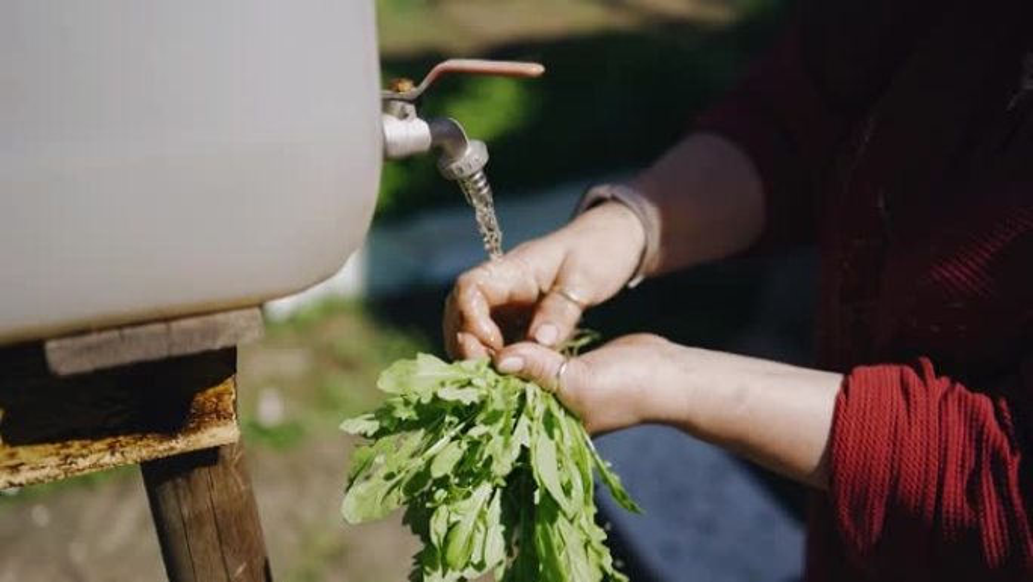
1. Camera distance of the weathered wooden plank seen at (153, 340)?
Roughly 105.1 cm from the viewpoint.
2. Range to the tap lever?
The tap lever sits about 116.8 cm away.
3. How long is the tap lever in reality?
Roughly 10.2 cm at its longest.
